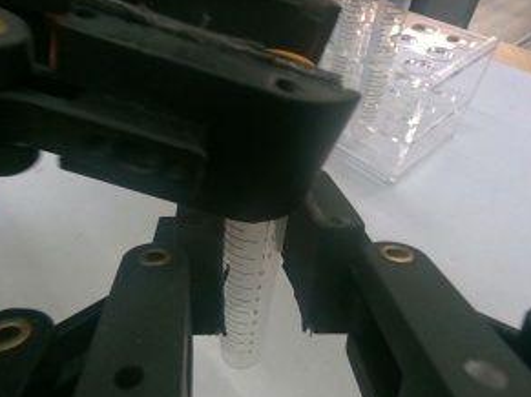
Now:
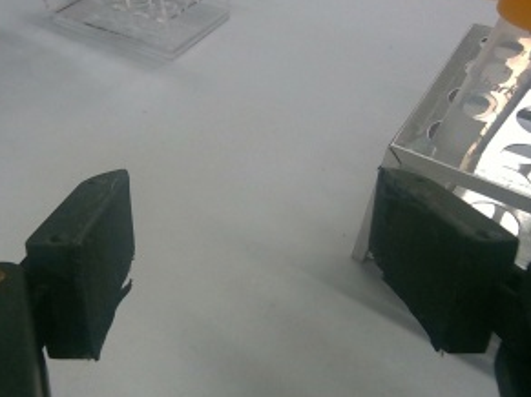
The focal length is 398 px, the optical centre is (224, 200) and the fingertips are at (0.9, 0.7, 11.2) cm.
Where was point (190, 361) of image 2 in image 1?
out of view
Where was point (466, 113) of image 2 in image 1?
out of view
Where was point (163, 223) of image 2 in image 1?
out of view
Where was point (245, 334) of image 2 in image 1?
out of view
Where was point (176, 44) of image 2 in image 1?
[403, 168]
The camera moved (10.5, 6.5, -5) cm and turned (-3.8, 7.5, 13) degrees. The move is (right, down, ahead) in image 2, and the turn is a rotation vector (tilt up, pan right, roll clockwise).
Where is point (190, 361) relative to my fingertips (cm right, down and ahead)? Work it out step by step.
In image 1: out of view, so can't triangulate
Depth ~ 16.3 cm
Right of the camera = (x - centre x) * depth / focal length = (190 - 224) * 16.3 / 398 = -1.4 cm
Down from the camera = (y - centre y) * depth / focal length = (361 - 200) * 16.3 / 398 = 6.6 cm
Offset = (right, down, depth) - fingertips = (-1.4, 6.6, 16.3) - (0.9, 0.7, 11.2) = (-2.3, 5.9, 5.1) cm
Between the fingers? no
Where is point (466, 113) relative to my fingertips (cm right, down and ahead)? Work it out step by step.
In image 1: out of view, so can't triangulate
Depth ~ 12.1 cm
Right of the camera ~ 7.5 cm
Down from the camera ~ -2.7 cm
Offset = (right, down, depth) - fingertips = (7.5, -2.7, 12.1) - (0.9, 0.7, 11.2) = (6.6, -3.4, 0.9) cm
Between the fingers? no
